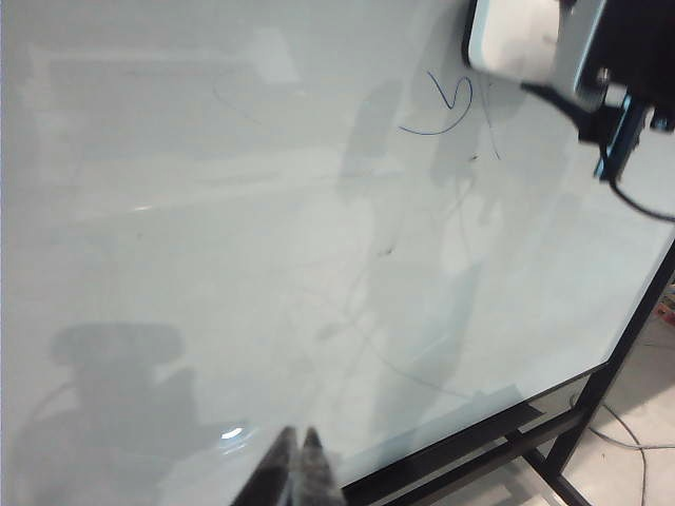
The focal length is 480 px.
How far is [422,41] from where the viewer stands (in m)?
0.34

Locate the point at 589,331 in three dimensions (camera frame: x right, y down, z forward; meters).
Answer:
(0.367, 0.117, 0.728)

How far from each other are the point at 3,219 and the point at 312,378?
11.02 inches

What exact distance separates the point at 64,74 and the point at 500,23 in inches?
11.74

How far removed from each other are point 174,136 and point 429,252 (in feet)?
0.84

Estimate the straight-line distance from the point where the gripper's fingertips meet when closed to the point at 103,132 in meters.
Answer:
0.23

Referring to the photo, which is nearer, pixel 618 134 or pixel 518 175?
pixel 618 134

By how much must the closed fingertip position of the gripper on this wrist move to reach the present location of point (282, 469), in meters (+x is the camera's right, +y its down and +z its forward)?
(-0.002, 0.000, -0.011)

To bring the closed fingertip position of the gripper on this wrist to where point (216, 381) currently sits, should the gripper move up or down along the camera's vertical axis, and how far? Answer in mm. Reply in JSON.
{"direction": "down", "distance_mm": 65}

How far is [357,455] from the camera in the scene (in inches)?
21.81

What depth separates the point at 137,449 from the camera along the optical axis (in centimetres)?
37.9

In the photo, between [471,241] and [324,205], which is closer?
[324,205]

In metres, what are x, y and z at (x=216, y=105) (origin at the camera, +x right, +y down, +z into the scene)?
(-0.078, -0.089, 0.288)

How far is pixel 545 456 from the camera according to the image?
2.888 ft

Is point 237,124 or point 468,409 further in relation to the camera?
point 468,409

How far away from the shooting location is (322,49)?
304mm

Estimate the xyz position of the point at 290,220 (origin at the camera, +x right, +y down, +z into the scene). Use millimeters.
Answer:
(-41, -25, 353)

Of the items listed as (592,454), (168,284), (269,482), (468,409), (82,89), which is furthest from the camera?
(592,454)

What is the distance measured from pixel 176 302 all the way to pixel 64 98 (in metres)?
0.15

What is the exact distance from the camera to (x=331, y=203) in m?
0.37

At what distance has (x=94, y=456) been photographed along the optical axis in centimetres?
36.1

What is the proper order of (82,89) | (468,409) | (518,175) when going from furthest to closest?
(468,409) > (518,175) > (82,89)

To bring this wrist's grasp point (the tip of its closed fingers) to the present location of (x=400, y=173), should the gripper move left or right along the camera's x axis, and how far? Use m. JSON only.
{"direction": "right", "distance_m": 0.053}

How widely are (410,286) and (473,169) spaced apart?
123 millimetres

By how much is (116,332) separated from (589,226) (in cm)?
52.3

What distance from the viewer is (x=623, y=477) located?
930mm

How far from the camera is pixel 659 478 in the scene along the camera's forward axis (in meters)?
0.94
